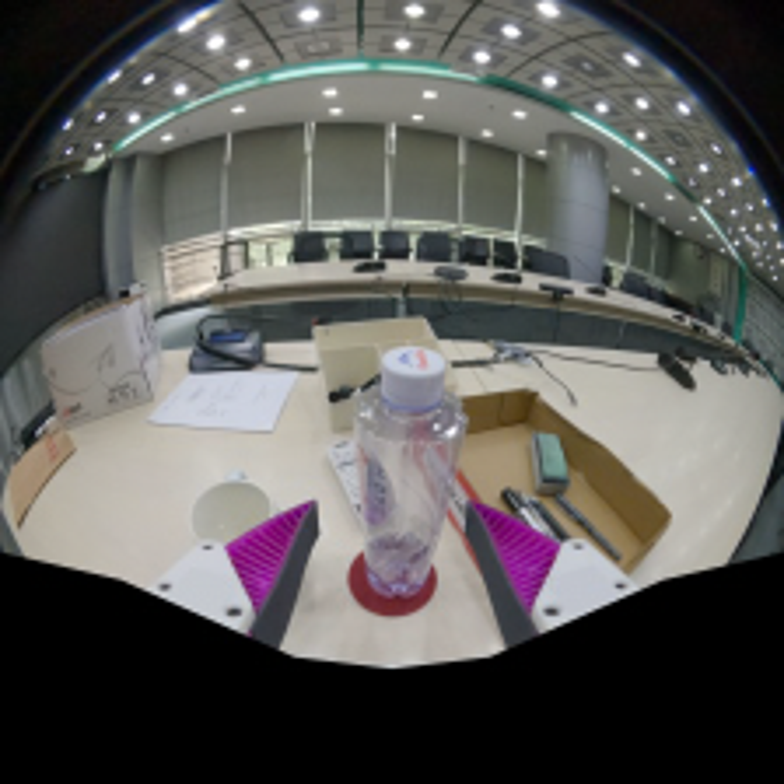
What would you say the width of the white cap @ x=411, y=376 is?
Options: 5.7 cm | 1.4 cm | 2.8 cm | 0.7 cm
2.8 cm
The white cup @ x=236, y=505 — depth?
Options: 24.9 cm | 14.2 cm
24.9 cm
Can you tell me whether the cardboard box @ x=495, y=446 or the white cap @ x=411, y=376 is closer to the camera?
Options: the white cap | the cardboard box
the white cap
